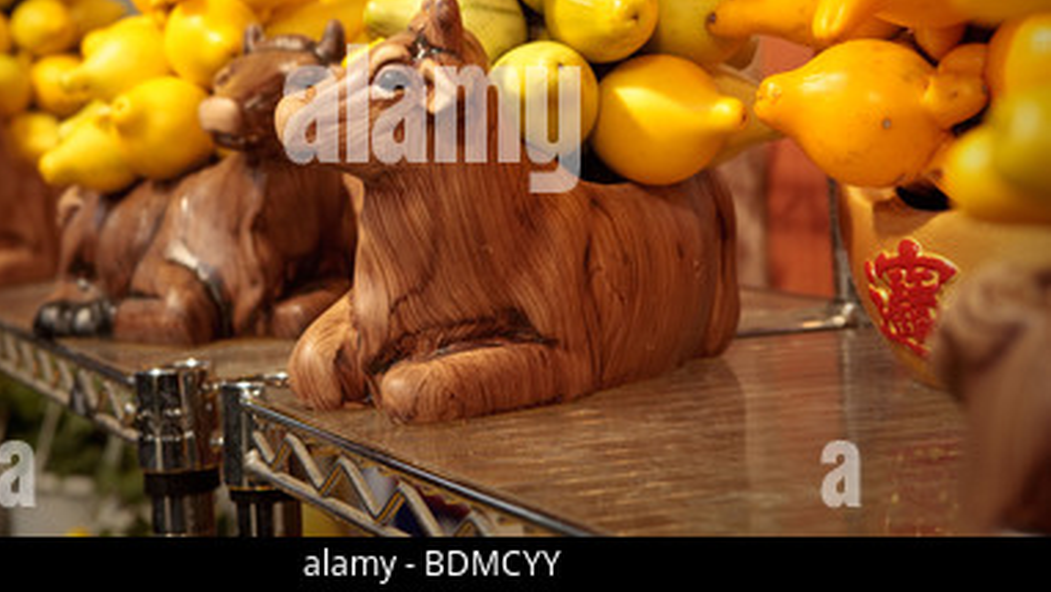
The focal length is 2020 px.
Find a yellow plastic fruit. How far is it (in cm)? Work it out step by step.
Location: (870, 111)
Edge pixels: (755, 111), (983, 106)
Size in pixels = √((983 − 755)² + (111 − 106)²) = 228 px
True size ≈ 10.8 cm
Distance from the camera = focal length × true size ÷ size in pixels = 2020 × 10.8 ÷ 228 = 95.7 cm
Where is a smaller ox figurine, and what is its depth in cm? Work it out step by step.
Location: (493, 251)
Edge pixels: (279, 130), (719, 351)
Size in pixels = √((719 − 279)² + (351 − 130)²) = 492 px
True size ≈ 25.5 cm
Distance from the camera = focal length × true size ÷ size in pixels = 2020 × 25.5 ÷ 492 = 104.7 cm
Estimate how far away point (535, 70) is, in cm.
106.6
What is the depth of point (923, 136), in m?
0.949
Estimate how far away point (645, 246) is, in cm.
108.7
